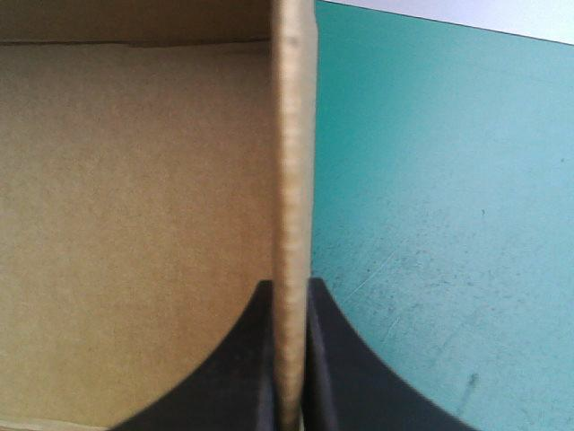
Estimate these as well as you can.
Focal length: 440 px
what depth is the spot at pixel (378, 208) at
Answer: Looks like 43.7cm.
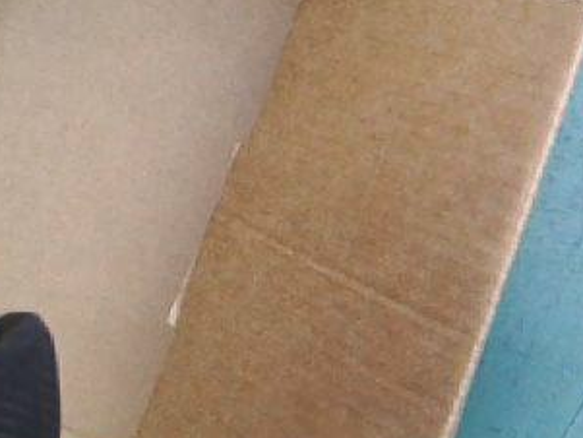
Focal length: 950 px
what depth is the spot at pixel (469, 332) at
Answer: Looks like 19.5cm.
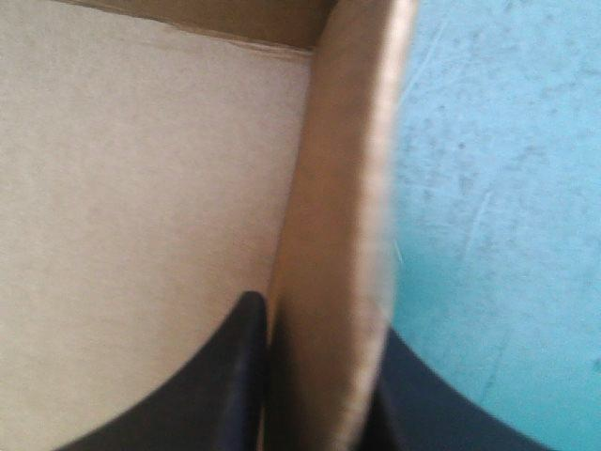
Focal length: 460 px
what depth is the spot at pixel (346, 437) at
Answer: Looks like 8.6cm.
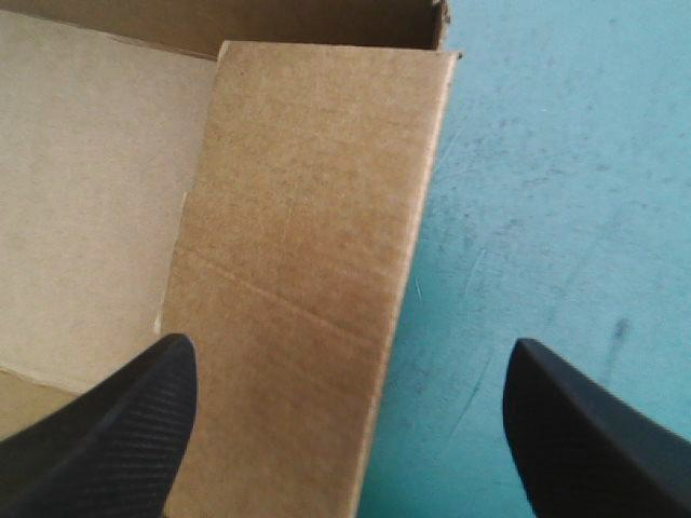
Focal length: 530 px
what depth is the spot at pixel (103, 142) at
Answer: Looks like 26.8cm.
